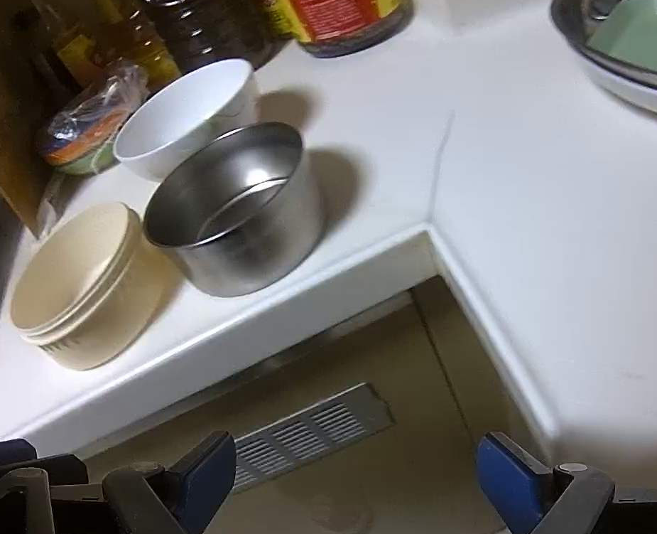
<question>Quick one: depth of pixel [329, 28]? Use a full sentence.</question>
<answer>The distance between the lens and pixel [329, 28] is 47.2cm.</answer>
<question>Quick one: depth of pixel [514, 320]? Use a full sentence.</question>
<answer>The distance between the lens and pixel [514, 320] is 24.1cm.</answer>
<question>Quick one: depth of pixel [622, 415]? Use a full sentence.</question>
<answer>The distance between the lens and pixel [622, 415] is 19.1cm.</answer>
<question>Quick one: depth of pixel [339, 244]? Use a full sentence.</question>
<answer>The distance between the lens and pixel [339, 244] is 32.0cm.</answer>
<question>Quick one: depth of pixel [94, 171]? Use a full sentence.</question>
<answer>The distance between the lens and pixel [94, 171] is 54.4cm.</answer>
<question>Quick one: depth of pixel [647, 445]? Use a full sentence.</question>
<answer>The distance between the lens and pixel [647, 445] is 17.9cm.</answer>
